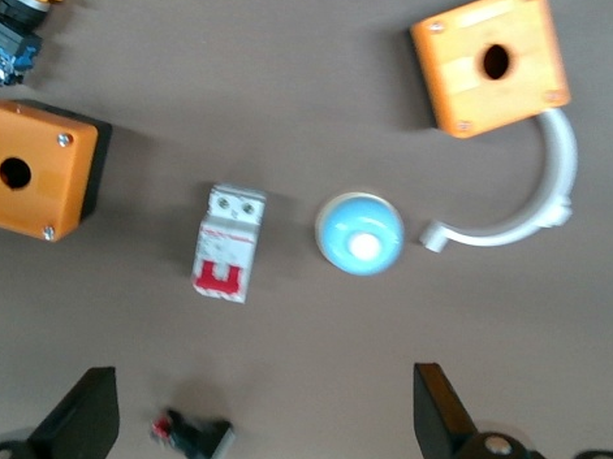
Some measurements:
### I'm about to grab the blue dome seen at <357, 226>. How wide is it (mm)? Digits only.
63

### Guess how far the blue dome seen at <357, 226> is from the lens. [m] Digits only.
0.358

